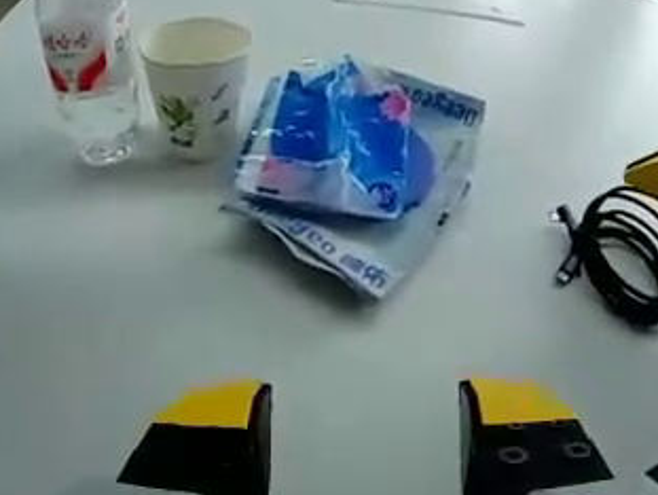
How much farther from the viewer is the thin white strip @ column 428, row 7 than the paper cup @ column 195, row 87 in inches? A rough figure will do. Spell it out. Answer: eleven inches
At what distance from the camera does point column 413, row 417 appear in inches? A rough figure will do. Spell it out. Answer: eight inches
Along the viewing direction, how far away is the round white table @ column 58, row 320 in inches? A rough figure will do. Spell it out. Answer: eight inches
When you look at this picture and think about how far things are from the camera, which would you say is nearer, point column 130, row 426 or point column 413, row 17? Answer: point column 130, row 426
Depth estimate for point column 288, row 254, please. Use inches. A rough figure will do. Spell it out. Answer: ten inches
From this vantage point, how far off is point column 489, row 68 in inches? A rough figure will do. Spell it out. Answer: seventeen inches
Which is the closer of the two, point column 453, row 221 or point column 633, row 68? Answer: point column 453, row 221
